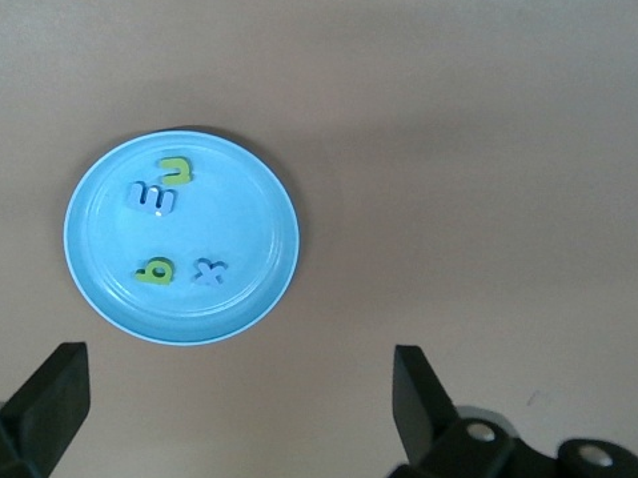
> Tell me whether the jaws would still fall short of the blue plate at [243, 294] once pushed 730mm along their axis.
A: Yes
B: No
B
> Is my end effector aligned on the blue plate at [243, 294] inside 32mm?
A: Yes
B: No
B
